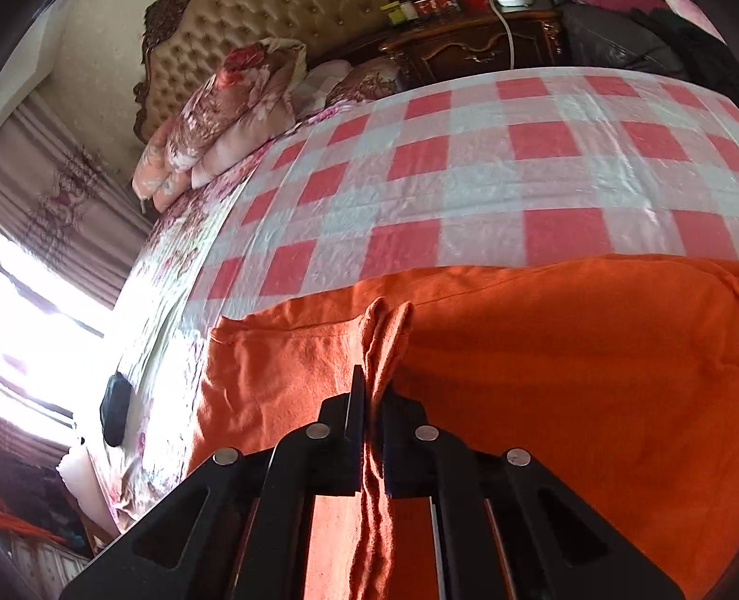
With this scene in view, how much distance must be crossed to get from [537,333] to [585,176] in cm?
12.9

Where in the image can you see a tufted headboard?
(238, 30)

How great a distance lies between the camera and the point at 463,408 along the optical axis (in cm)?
11.7

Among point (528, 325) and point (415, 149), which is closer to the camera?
point (528, 325)

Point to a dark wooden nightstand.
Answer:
(471, 39)

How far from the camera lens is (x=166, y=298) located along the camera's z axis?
2.411ft

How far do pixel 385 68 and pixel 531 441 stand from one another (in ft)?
3.618

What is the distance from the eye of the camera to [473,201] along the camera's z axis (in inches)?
7.25

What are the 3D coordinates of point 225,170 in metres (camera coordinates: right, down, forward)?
(-0.582, -0.525, 1.004)

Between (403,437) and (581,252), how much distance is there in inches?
5.43

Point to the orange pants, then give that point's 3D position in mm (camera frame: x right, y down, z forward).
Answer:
(561, 368), at (81, 29, 103)

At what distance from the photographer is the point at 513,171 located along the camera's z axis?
0.584 ft

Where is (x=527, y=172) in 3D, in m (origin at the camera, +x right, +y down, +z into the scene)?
(0.111, -0.091, 0.171)

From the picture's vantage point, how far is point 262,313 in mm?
216

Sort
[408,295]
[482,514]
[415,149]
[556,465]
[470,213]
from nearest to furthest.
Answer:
[482,514] → [556,465] → [408,295] → [470,213] → [415,149]

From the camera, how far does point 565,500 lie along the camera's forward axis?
4.5 cm

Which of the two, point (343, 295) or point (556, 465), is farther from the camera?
point (343, 295)

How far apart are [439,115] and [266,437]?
320mm

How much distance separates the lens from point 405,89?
0.752 meters

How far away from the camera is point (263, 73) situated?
0.727m
